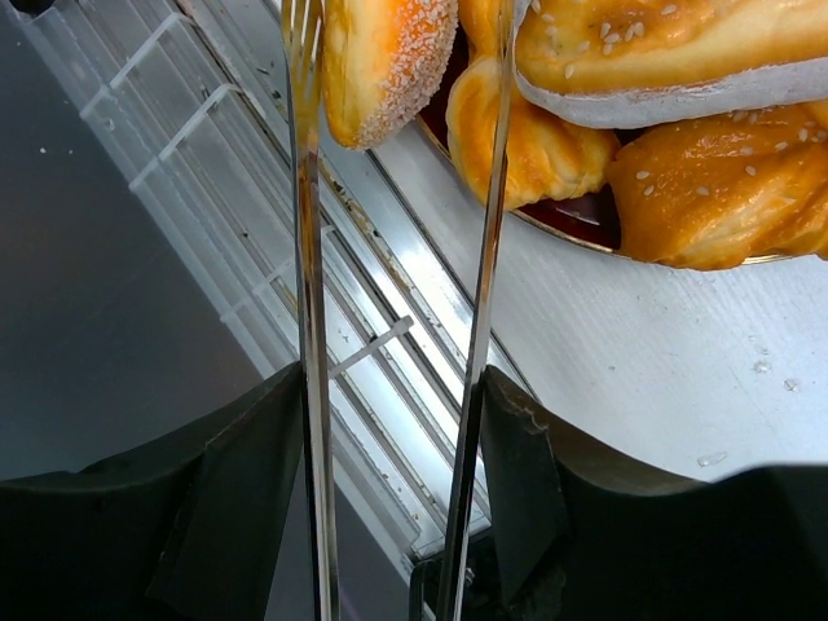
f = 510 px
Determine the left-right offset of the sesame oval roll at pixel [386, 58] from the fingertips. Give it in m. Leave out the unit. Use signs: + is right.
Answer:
-0.005
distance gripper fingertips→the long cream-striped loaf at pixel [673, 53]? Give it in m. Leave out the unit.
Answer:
0.130
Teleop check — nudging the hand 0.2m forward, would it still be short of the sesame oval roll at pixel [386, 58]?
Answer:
No.
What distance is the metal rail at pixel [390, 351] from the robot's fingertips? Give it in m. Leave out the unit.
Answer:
0.147
